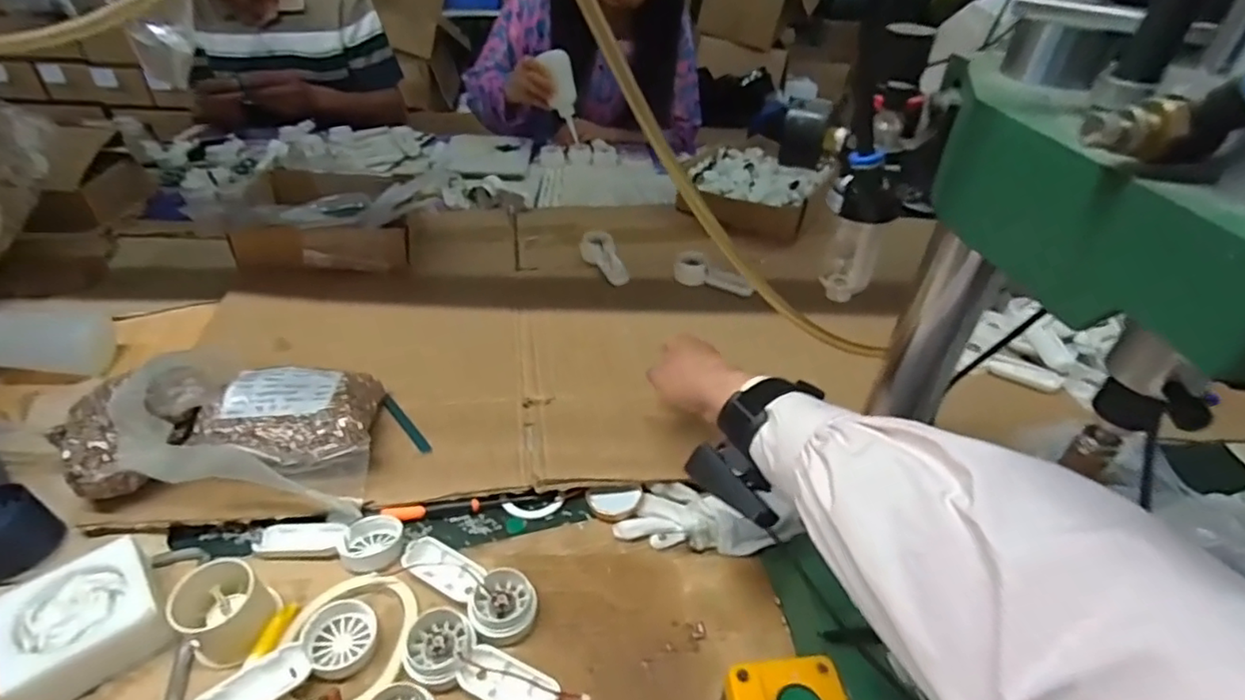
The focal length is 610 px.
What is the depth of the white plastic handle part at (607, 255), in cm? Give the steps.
Endpoints: (590, 230), (614, 286)
Physical size ≈ 8.3 cm
Size in the image = √((614 - 590)² + (286 - 230)²) = 61 px
Depth = focal length × physical size / size in the image = 610 × 8.3 / 61 = 83.0 cm
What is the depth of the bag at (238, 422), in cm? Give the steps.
Endpoints: (48, 433), (369, 452)
Physical size ≈ 26.8 cm
Size in the image = √((369 - 48)² + (452 - 433)²) = 322 px
Depth = focal length × physical size / size in the image = 610 × 26.8 / 322 = 50.8 cm
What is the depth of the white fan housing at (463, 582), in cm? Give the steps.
Endpoints: (418, 538), (527, 634)
Physical size ≈ 11.0 cm
Size in the image = √((527 - 418)² + (634 - 538)²) = 145 px
Depth = focal length × physical size / size in the image = 610 × 11.0 / 145 = 46.3 cm
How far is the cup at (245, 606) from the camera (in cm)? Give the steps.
Endpoints: (196, 659), (269, 587)
Physical size ≈ 7.2 cm
Size in the image = √((269 - 196)² + (659 - 587)²) = 103 px
Depth = focal length × physical size / size in the image = 610 × 7.2 / 103 = 42.6 cm
